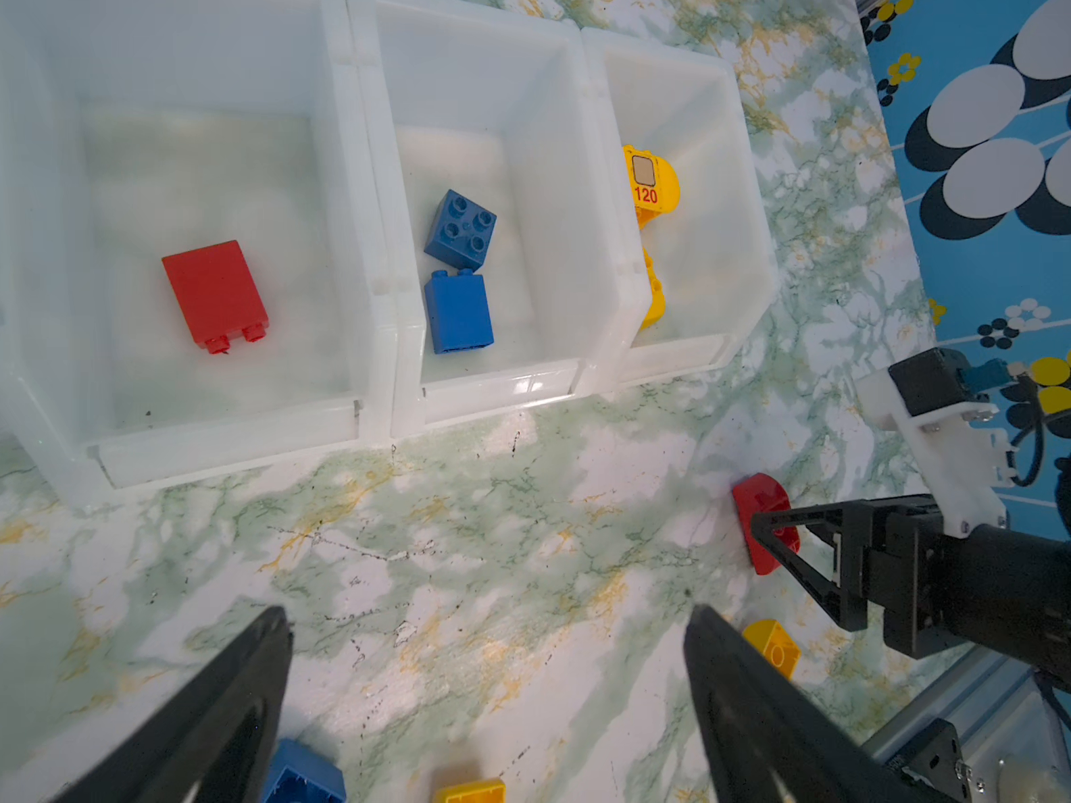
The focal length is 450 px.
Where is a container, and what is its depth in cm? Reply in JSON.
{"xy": [162, 125], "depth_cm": 22.0}
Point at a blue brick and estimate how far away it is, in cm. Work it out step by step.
Pixel: (459, 241)
Endpoints: (447, 263), (477, 204)
Size in pixels = sqrt((477 - 447)^2 + (263 - 204)^2) = 66 px
True size: about 3.6 cm
Depth = focal length * true size / size in pixels = 450 * 3.6 / 66 = 24.5 cm
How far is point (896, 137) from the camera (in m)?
0.57
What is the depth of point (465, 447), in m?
0.26
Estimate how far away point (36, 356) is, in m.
0.14
